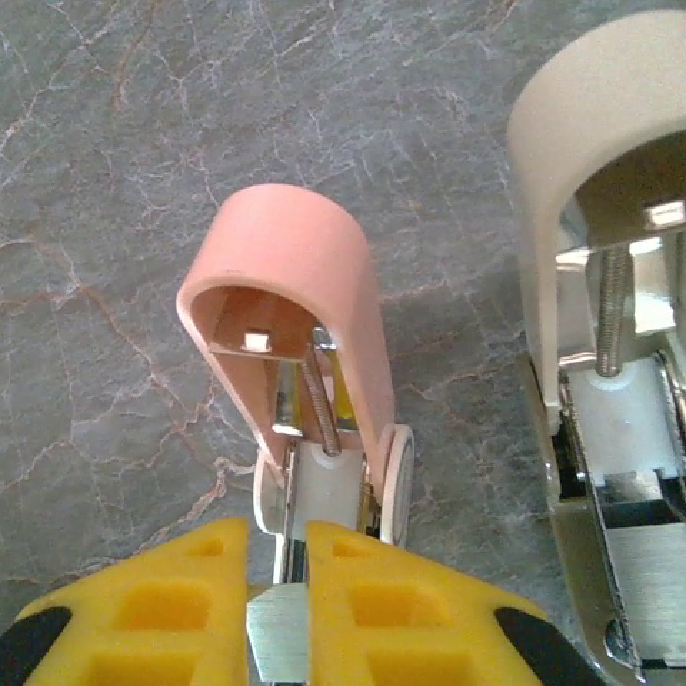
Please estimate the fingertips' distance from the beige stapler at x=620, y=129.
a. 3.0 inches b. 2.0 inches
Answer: a. 3.0 inches
